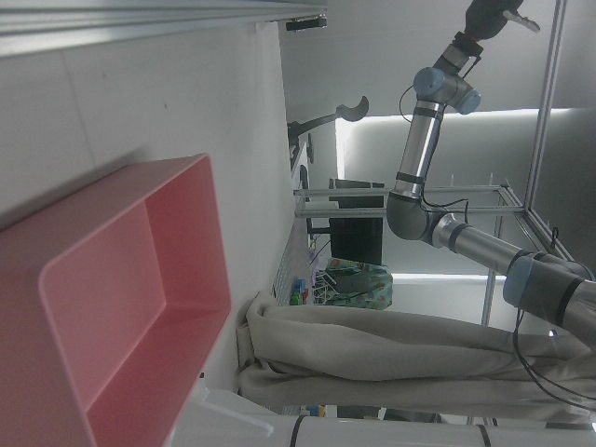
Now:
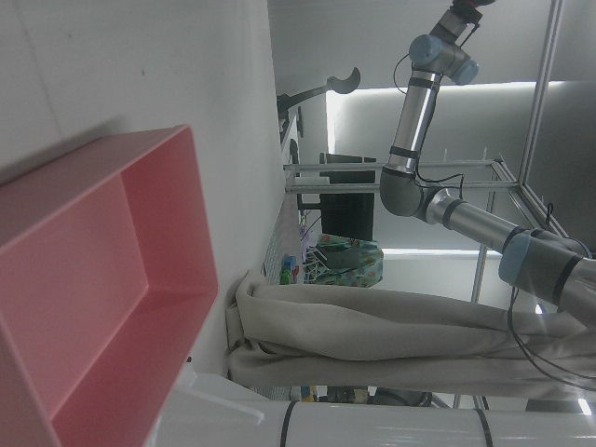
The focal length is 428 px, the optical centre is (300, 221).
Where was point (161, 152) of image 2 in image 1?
[182, 178]
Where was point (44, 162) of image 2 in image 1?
[79, 187]
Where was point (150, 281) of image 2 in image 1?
[167, 298]
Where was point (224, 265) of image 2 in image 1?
[236, 286]
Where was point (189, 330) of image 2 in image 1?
[204, 343]
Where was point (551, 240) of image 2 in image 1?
[554, 263]
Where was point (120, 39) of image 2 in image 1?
[146, 77]
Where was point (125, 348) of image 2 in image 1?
[145, 360]
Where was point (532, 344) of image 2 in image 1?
[537, 365]
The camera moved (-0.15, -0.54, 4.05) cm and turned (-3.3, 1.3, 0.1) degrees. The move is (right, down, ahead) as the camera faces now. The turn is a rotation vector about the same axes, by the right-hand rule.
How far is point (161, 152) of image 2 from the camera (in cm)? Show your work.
In image 1: (182, 178)
Lens distortion: small
Without the rotation = (182, 178) rotated by (3.3, -1.3, -0.1) degrees = (170, 153)
Disparity in x = 170 - 161 = 9 px, too small to triangulate
Depth ≈ 51.4 cm
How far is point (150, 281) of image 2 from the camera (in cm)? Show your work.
In image 1: (167, 298)
Lens distortion: small
Without the rotation = (167, 298) rotated by (3.3, -1.3, -0.1) degrees = (158, 273)
Disparity in x = 158 - 150 = 8 px, too small to triangulate
Depth ≈ 60.1 cm
